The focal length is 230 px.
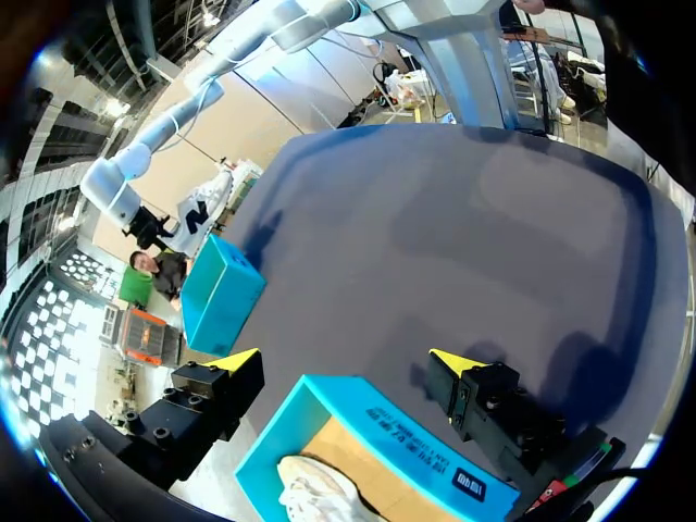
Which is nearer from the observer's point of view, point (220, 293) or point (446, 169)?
point (446, 169)

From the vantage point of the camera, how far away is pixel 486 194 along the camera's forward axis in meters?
0.37

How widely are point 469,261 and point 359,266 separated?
0.733ft

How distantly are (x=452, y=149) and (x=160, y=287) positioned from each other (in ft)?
7.93

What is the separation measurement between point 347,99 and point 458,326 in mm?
2826

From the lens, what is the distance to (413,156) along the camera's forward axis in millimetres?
524

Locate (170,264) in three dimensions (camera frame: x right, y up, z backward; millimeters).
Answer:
(-1667, 16, -1718)

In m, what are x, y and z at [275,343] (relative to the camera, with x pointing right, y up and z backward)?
(-0.175, -0.191, -0.533)

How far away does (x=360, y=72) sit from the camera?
6.875ft

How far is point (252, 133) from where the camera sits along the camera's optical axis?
1.91 m

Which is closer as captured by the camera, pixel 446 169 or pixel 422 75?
pixel 446 169

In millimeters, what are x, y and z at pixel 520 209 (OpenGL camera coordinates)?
(314, 103, -317)

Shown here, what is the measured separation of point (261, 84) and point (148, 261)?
1958 millimetres

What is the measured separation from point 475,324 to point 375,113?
2.73m

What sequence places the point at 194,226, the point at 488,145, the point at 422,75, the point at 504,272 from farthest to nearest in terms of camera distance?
the point at 422,75, the point at 194,226, the point at 488,145, the point at 504,272

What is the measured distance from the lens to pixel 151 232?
44.0 centimetres

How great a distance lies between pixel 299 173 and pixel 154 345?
3609 millimetres

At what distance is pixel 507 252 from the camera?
311mm

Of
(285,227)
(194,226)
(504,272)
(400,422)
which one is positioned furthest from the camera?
(285,227)

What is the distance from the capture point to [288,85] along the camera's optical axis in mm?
1767

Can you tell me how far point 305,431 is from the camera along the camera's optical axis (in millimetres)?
326

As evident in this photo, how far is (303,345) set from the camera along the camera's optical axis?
0.48 meters

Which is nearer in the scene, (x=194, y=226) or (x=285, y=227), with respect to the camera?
(x=194, y=226)
